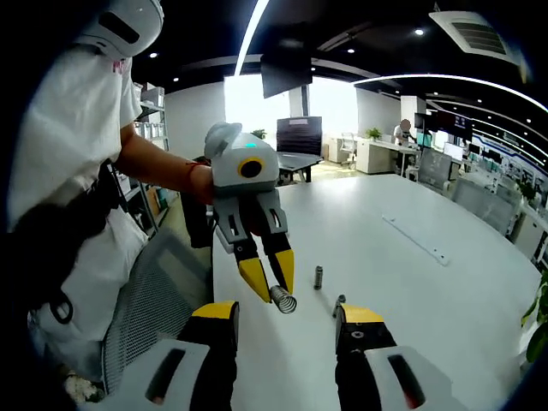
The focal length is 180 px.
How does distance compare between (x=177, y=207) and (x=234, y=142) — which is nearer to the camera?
(x=234, y=142)

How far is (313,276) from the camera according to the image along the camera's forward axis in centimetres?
37.7

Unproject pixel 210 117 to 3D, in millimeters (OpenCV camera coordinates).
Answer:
(-1575, -2190, 3315)

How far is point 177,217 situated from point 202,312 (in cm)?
251.7

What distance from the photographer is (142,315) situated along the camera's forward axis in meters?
0.184

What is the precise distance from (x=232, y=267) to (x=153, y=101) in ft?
9.142

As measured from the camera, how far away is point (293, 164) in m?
0.872

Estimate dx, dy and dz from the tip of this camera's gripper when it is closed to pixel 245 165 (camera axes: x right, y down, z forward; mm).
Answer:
(-42, -115, 51)

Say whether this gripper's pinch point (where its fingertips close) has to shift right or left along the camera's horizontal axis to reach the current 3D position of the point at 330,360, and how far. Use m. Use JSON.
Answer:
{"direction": "right", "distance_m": 0.070}

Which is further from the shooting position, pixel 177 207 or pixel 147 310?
pixel 177 207

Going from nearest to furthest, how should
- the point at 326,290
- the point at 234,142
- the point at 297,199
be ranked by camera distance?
the point at 234,142
the point at 326,290
the point at 297,199

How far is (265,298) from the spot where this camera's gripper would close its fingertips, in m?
0.042

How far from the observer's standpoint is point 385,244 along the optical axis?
1.479 feet

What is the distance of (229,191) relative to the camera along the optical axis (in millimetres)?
201

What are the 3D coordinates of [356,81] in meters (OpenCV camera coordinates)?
(2.019, -3.704, 3.612)

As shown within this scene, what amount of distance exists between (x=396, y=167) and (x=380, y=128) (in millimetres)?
1786

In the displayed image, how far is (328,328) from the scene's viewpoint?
0.872 feet

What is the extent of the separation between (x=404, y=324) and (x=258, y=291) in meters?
0.291

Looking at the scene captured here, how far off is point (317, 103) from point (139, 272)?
15.849 feet

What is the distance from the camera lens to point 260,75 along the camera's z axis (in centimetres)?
321.5

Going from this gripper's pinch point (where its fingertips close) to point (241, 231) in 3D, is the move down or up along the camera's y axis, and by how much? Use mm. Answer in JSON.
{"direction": "up", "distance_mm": 47}

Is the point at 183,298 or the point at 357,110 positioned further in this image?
the point at 357,110

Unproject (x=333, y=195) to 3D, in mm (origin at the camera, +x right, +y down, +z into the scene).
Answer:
(222, -96, 763)

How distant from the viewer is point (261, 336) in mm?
260

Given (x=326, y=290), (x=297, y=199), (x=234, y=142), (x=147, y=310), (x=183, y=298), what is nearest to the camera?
(x=234, y=142)

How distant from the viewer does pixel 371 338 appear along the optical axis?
6.4cm

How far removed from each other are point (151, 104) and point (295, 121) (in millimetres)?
2292
